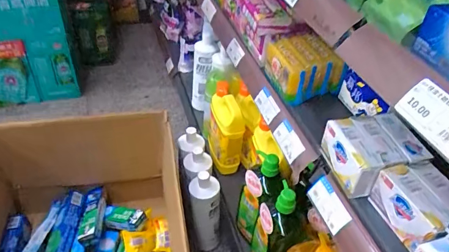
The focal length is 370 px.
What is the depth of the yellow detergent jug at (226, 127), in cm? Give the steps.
Opposite edges: (227, 82), (220, 173)
True size: about 25.7 cm
Apparent size = sqrt((227 - 220)^2 + (173 - 82)^2) = 91 px
Distance from the camera = focal length * true size / apparent size = 370 * 25.7 / 91 = 104.5 cm
